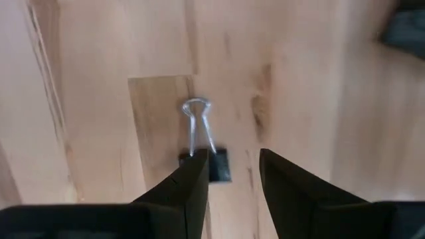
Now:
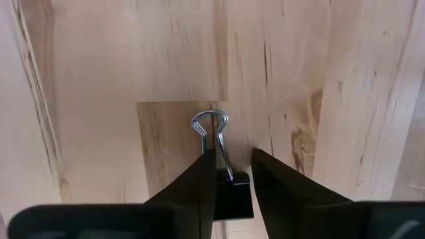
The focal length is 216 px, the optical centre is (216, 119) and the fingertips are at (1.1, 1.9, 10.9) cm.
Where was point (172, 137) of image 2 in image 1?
[157, 106]
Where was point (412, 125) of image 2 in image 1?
[342, 89]
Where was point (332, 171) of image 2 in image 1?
[285, 127]
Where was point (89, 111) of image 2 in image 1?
[89, 88]
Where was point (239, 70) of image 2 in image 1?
[207, 51]
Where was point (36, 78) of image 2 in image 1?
[45, 62]
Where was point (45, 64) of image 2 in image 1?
[52, 50]
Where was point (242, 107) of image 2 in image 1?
[211, 78]
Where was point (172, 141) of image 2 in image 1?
[157, 108]
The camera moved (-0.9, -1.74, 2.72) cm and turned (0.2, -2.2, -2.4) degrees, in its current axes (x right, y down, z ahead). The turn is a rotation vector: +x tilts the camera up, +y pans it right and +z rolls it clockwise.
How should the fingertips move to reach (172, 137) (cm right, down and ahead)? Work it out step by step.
Same point in image 1: (157, 106)
Lens distortion: small
Without the rotation = (157, 106) rotated by (-0.2, 2.2, 2.4) degrees = (166, 105)
Shift in y = 105 - 137 = -32 px
Pixels from centre = 105 - 119 = -14 px
Depth = (focal length · move down - pixels from centre · move ahead) / shift = (216 · (-1.74) - (-14) · 2.72) / (-32) = (-375.84 - (-38.08)) / (-32) = -337.76 / (-32) = 10.6 cm
Right of the camera = (x - centre x) · depth / focal length = (172 - 216) · 10.6 / 216 = -2.2 cm
Down from the camera = (y - centre y) · depth / focal length = (137 - 119) · 10.6 / 216 = 0.9 cm
Offset = (right, down, depth) - fingertips = (-2.2, 0.9, 10.6) - (1.1, 1.9, 10.9) = (-3.3, -1.0, -0.3) cm
Between the fingers? maybe
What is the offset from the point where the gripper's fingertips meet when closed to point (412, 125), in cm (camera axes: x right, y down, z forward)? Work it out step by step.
Same point in image 1: (342, 89)
Lens distortion: small
Without the rotation = (342, 89) rotated by (-0.2, 2.2, 2.4) degrees = (354, 95)
Shift in x = 354 - 412 = -58 px
Pixels from centre = 354 - 216 = 138 px
Depth = (focal length · move right - pixels from centre · move ahead) / shift = (216 · (-0.9) - 138 · 2.72) / (-58) = (-194.4 - 375.36) / (-58) = -569.76 / (-58) = 9.8 cm
Right of the camera = (x - centre x) · depth / focal length = (412 - 216) · 9.8 / 216 = 8.9 cm
Down from the camera = (y - centre y) · depth / focal length = (125 - 119) · 9.8 / 216 = 0.3 cm
Offset = (right, down, depth) - fingertips = (8.9, 0.3, 9.8) - (1.1, 1.9, 10.9) = (7.8, -1.6, -1.1) cm
Between the fingers? no
